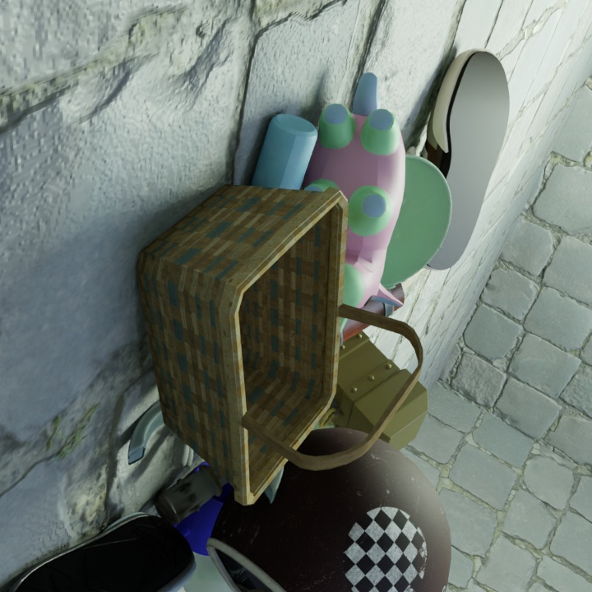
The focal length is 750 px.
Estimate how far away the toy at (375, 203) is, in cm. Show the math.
Edges: (370, 72), (370, 309)
Actual size ≈ 22.0 cm
Size in pixels = 309 - 72 = 237 px
Depth = focal length · actual size / size in pixels = 750 · 22.0 / 237 = 69.6 cm
